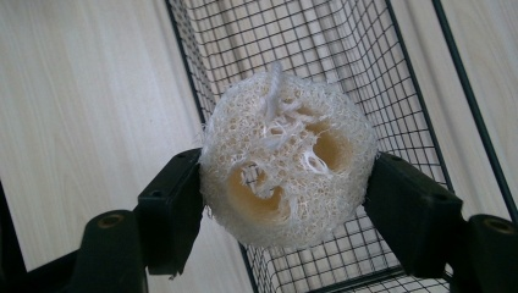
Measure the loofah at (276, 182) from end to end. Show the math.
Actual span ≈ 5.2 cm
Endpoints: (252, 243), (316, 83)
Span in the image = sqrt((316 - 252)^2 + (243 - 83)^2) = 172 px
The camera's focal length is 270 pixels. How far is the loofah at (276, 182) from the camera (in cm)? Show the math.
Distance = focal length * actual span / span in the image = 270 * 5.2 / 172 = 8.2 cm
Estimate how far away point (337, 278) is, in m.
0.252
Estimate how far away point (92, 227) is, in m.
0.062
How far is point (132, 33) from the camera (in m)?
0.271
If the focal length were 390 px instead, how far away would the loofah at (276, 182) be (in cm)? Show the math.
Distance = focal length * actual span / span in the image = 390 * 5.2 / 172 = 11.8 cm
